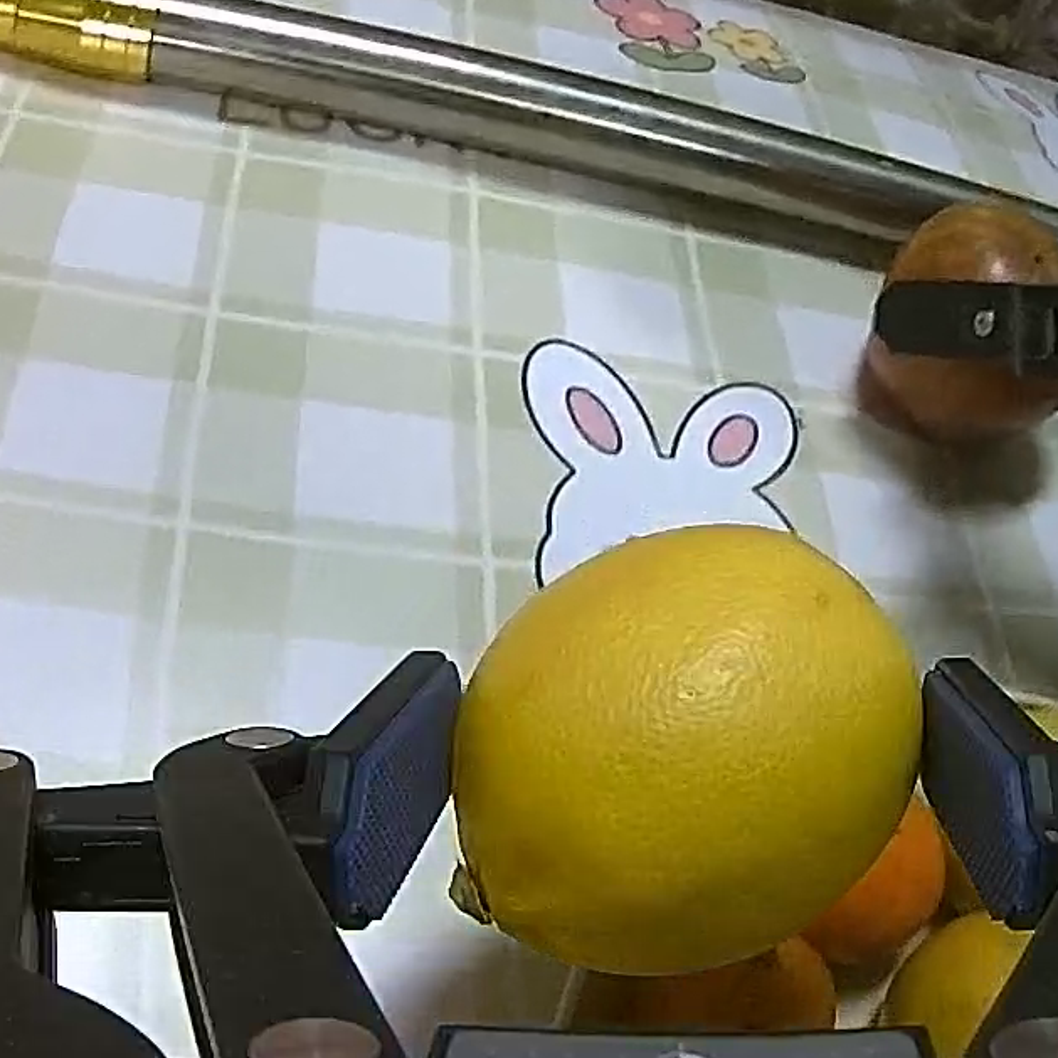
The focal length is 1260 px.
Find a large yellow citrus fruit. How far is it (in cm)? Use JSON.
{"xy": [687, 745], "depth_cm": 12.1}
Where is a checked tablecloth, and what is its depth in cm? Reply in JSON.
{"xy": [36, 426], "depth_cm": 23.8}
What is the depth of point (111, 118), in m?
0.307
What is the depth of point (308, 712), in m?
0.223
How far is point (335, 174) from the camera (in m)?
0.326
